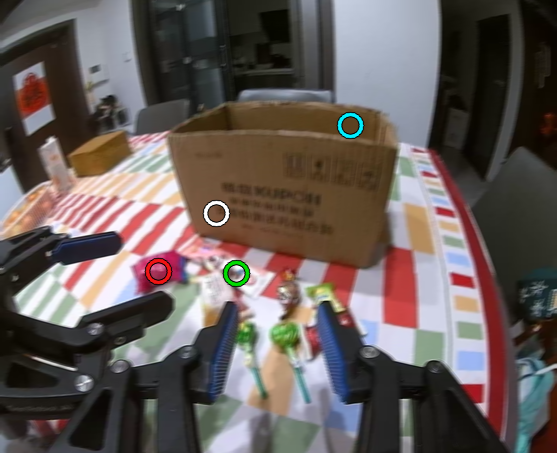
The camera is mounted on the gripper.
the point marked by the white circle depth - 27.5 centimeters
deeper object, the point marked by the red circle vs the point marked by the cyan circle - The point marked by the cyan circle
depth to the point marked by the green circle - 25.8 centimeters
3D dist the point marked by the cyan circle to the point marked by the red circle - 30.6 centimeters
